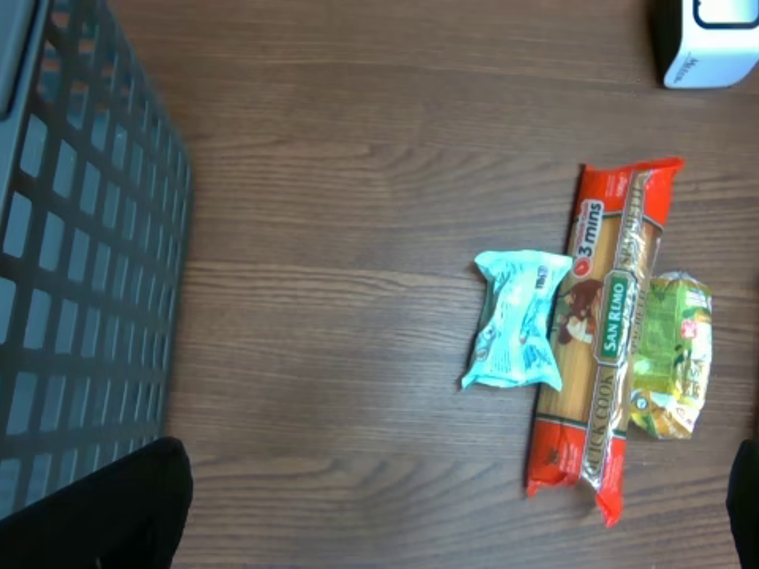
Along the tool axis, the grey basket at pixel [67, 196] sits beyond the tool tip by 178 mm.
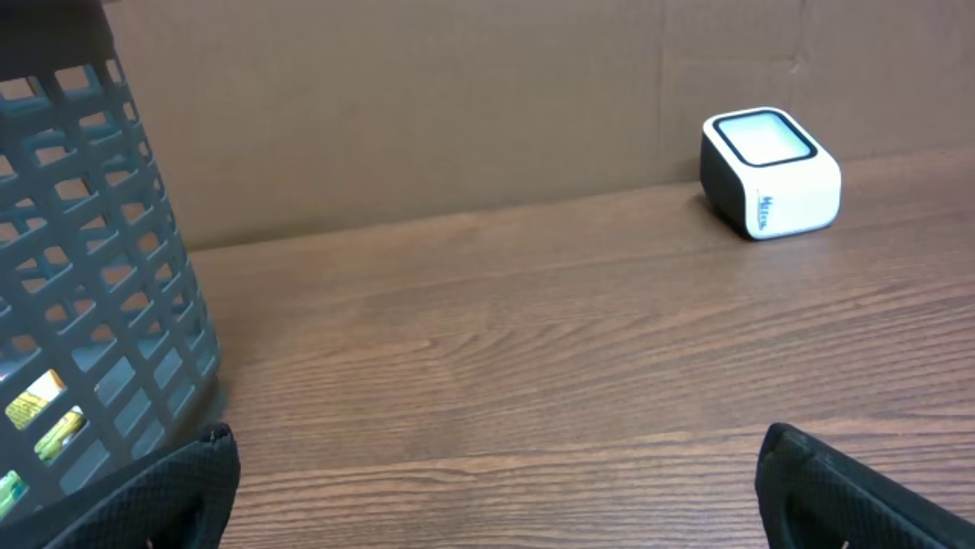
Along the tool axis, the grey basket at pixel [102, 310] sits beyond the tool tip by 146 mm.
